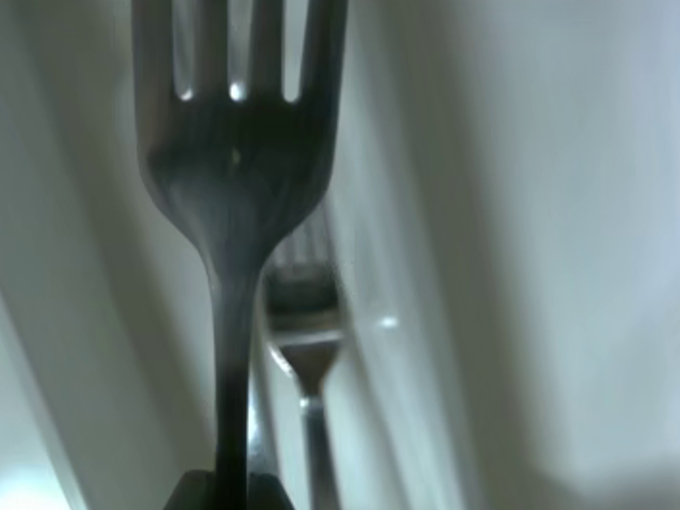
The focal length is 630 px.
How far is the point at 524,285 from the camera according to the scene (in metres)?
0.211

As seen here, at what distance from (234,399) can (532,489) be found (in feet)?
0.567

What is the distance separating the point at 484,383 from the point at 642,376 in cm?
5.1

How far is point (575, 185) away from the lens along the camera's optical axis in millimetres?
206

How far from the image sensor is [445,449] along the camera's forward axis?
221 millimetres

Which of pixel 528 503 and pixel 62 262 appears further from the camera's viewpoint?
pixel 528 503

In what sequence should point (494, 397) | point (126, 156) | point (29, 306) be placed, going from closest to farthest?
point (29, 306) < point (126, 156) < point (494, 397)

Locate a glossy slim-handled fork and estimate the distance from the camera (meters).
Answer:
(235, 160), 0.077 meters

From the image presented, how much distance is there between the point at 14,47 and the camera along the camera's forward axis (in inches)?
6.71

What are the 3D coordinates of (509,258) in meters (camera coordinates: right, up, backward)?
(0.052, -0.001, -0.208)

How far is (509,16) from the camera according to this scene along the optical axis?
0.628 feet

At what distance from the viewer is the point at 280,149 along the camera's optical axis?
7.8 cm

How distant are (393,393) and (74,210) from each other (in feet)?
0.399

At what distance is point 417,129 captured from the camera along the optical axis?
0.195 metres

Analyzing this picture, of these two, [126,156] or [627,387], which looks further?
[627,387]

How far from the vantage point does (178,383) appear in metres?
0.209

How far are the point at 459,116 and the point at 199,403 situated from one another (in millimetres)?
125

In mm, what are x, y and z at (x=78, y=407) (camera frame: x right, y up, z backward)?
(-78, -45, -175)
